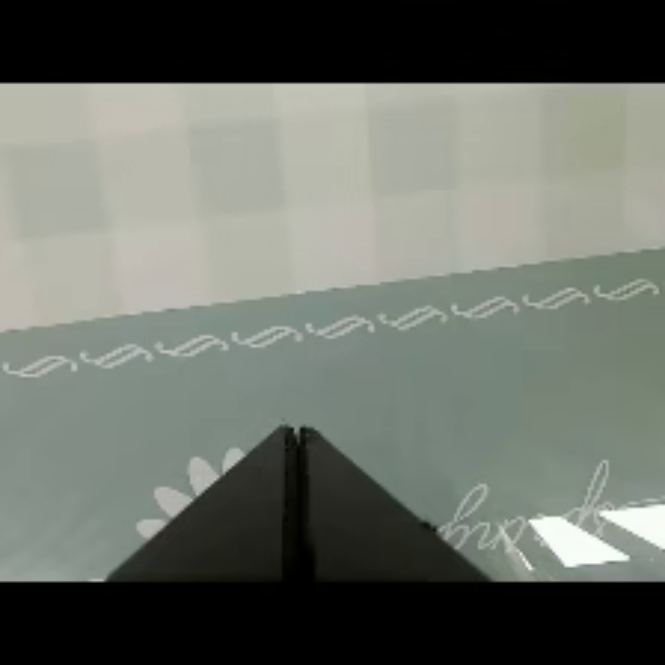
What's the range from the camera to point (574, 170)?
It's about 32.2 cm away.
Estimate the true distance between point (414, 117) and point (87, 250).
My estimate is 15.4 cm.
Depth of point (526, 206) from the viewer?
About 32.4 cm.
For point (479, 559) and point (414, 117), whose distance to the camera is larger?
Point (479, 559), it's more distant.
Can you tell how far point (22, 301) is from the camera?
Looks like 31.7 cm.
